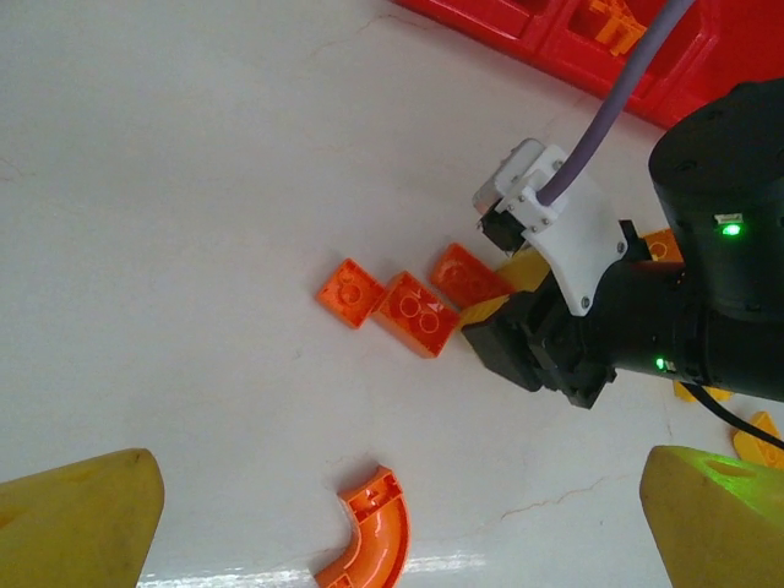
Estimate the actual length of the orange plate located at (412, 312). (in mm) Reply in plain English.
The real-world length of the orange plate located at (412, 312) comes to approximately 49mm.

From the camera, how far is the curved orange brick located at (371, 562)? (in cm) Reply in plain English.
The curved orange brick located at (371, 562) sits 27.0cm from the camera.

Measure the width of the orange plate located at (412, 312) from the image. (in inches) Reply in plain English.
The breadth of the orange plate located at (412, 312) is about 1.3in.

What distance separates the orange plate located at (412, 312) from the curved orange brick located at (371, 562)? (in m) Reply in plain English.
The distance of the orange plate located at (412, 312) from the curved orange brick located at (371, 562) is about 0.145m.

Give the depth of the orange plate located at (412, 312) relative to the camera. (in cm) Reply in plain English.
The range from the camera to the orange plate located at (412, 312) is 29.6cm.

